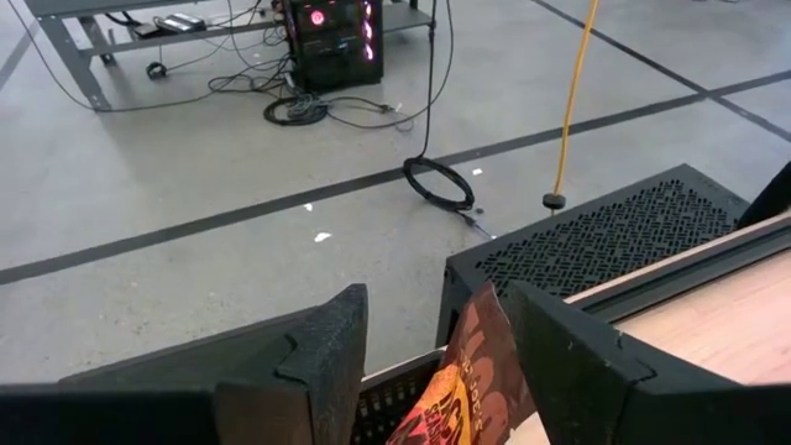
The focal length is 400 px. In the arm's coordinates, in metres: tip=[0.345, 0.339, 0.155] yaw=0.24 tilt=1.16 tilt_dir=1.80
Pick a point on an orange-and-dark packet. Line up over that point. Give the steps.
Orange-and-dark packet: pixel (473, 406)
Going straight down, the gripper lands at: (414, 431)
Gap right in the image ≈ 0.019 m
Gap up in the image ≈ -0.005 m (measured in the arm's xy plane; from this camera angle, the point appears above the landing spot)
Image right, in the arm's axes = (cos(yaw), sin(yaw)) = (cos(0.24), sin(0.24)) = (0.971, 0.238)
Image up, in the arm's axes = (-sin(yaw), cos(yaw)) = (-0.238, 0.971)
Move = gap right × image right + gap up × image up = 0.019 × (0.971, 0.238) + (-0.005) × (-0.238, 0.971) = (0.020, 0.000) m
Goal = tip + move = (0.345, 0.339) + (0.020, 0.000) = (0.365, 0.339) m
Length of the move = √(0.020² + 0.000²) = 0.02000 m
Lined up before the move (within 0.02 m)? 0.02000 ≥ 0.02, so no
